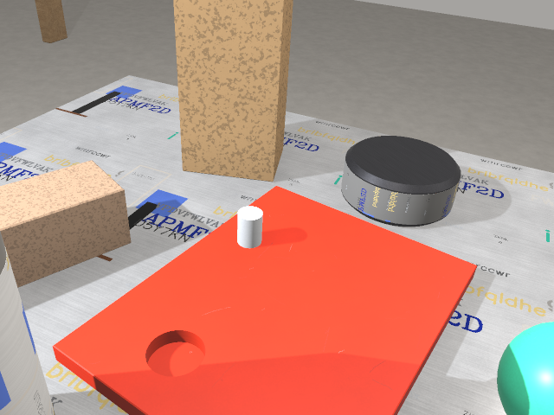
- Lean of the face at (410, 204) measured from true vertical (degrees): 0
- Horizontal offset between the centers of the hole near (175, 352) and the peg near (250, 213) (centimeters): 9.7
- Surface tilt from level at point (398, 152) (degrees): 0
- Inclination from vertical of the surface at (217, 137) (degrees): 0
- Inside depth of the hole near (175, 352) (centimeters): 0.9
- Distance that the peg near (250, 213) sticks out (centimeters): 2.1
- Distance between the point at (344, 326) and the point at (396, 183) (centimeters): 12.1
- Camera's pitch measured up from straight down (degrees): 56
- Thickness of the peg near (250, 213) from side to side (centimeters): 1.6
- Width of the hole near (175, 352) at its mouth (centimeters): 2.9
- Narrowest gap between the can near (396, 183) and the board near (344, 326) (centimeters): 1.5
